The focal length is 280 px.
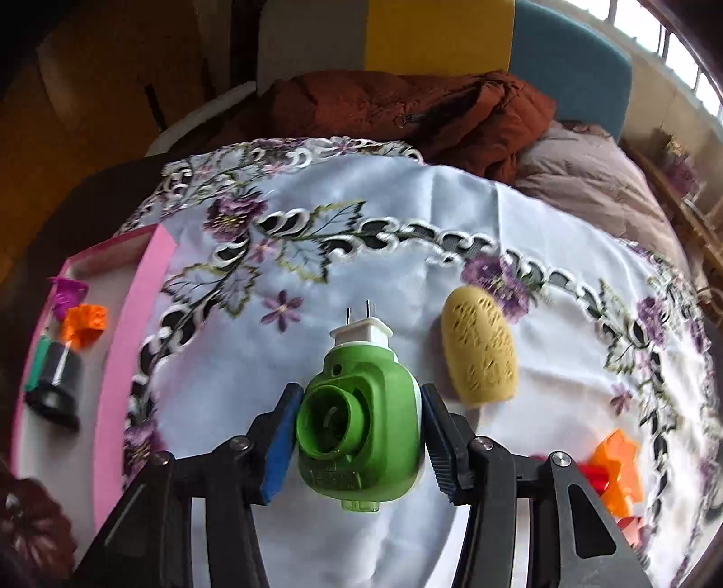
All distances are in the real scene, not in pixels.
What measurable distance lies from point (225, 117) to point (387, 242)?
789 mm

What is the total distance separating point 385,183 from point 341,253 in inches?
3.75

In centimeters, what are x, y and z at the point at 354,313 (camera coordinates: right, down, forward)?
(-0.3, -0.2, 17.1)

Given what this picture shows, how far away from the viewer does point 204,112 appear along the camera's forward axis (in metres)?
0.514

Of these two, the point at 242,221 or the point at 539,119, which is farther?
the point at 539,119

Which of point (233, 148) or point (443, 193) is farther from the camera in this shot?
point (233, 148)

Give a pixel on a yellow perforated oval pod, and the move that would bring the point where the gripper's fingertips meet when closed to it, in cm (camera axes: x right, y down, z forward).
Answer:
[479,344], offset (6.2, -2.2, 0.8)

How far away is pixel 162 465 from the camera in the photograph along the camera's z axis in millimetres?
58

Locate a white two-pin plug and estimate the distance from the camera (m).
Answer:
[363,334], 0.123 m

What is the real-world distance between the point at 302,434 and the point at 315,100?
22.97 inches

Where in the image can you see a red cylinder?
[594, 475]

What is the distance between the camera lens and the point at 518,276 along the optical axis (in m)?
0.187

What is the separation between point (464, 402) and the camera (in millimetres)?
138

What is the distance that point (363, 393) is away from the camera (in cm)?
9.4

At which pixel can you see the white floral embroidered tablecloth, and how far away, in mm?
(407,226), 208 mm

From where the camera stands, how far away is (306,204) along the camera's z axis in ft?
0.728

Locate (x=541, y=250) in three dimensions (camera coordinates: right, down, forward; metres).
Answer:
(0.159, -0.058, 0.202)

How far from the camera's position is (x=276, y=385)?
0.149 metres

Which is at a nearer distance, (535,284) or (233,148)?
(535,284)

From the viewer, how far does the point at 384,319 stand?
0.557 ft

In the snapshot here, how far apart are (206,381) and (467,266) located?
0.634 ft
